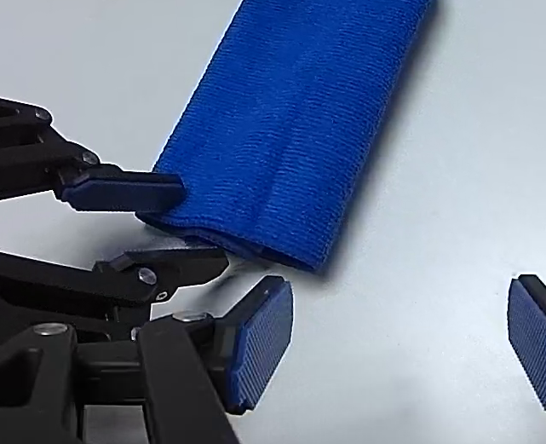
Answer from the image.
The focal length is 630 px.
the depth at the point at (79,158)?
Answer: Around 24.1 cm
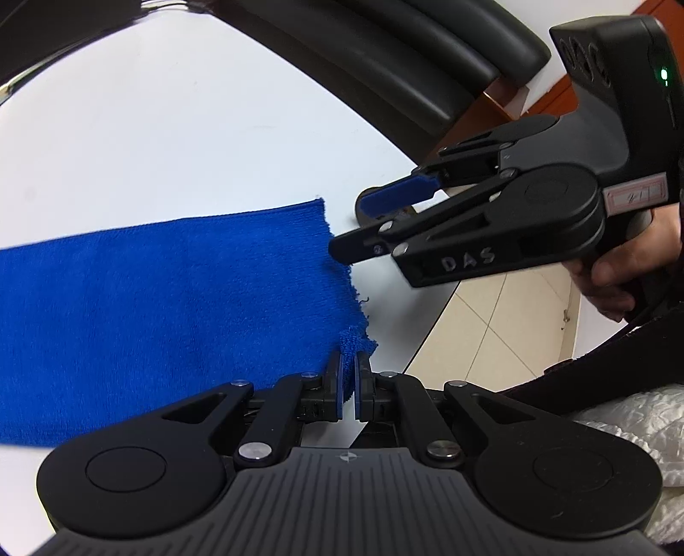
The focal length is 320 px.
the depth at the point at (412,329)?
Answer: Around 21.8 cm
